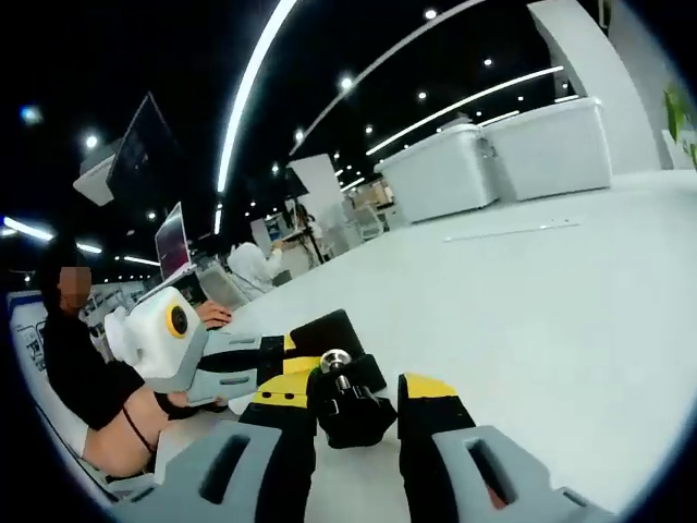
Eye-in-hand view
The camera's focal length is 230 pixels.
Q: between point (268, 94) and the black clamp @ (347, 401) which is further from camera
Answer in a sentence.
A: Of the pair point (268, 94) and the black clamp @ (347, 401), the one farther out is point (268, 94).
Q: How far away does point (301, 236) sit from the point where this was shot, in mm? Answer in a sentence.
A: Point (301, 236) is at a depth of 2060 mm.
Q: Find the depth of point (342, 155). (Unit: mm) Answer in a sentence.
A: The range from the camera to point (342, 155) is 4825 mm.
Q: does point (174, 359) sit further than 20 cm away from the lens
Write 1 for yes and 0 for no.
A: 0
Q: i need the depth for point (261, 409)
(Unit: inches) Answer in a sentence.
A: The depth of point (261, 409) is 2.5 in.
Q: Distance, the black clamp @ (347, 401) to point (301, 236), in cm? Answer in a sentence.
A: The segment joining the black clamp @ (347, 401) and point (301, 236) has a length of 205.8 cm.
